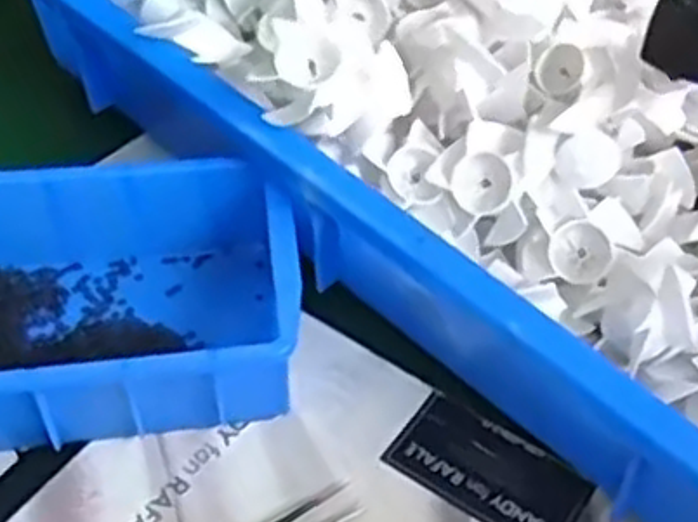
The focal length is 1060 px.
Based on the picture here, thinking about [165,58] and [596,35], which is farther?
[596,35]

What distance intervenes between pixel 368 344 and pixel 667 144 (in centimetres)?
15.2

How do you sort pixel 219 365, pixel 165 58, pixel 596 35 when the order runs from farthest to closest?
pixel 596 35 → pixel 165 58 → pixel 219 365

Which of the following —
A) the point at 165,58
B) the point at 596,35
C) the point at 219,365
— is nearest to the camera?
the point at 219,365

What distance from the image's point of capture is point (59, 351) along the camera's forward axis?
0.419 m

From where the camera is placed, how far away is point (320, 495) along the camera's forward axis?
385 millimetres

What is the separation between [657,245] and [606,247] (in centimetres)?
2.2

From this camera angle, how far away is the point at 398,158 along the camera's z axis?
1.386 ft

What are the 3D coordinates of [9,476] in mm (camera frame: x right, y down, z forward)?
(-118, 76, 394)

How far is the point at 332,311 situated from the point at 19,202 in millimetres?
126

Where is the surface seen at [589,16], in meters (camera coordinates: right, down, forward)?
(0.112, -0.114, 0.480)

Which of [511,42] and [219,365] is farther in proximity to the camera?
[511,42]

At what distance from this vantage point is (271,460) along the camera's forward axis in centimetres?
39.6

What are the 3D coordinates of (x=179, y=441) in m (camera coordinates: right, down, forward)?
(-0.061, 0.066, 0.402)

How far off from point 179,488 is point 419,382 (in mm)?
96

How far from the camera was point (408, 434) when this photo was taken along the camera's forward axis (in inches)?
15.85

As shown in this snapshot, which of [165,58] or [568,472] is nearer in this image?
[568,472]

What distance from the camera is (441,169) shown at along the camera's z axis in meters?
0.406

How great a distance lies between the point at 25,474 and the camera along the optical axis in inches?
15.52

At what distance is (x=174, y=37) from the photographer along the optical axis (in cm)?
42.8

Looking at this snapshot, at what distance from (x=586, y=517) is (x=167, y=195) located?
0.663 feet

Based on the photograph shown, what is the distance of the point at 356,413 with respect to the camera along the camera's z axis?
0.408 meters

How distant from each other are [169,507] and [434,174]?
15.5cm
